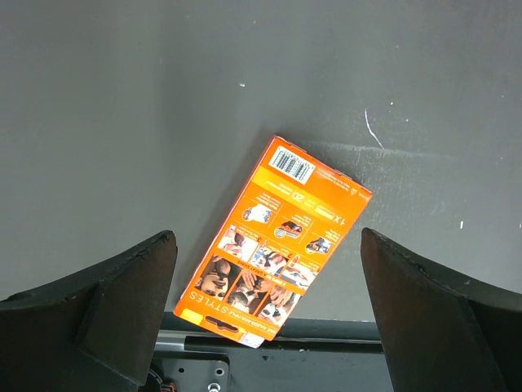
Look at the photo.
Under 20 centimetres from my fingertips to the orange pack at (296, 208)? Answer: Yes
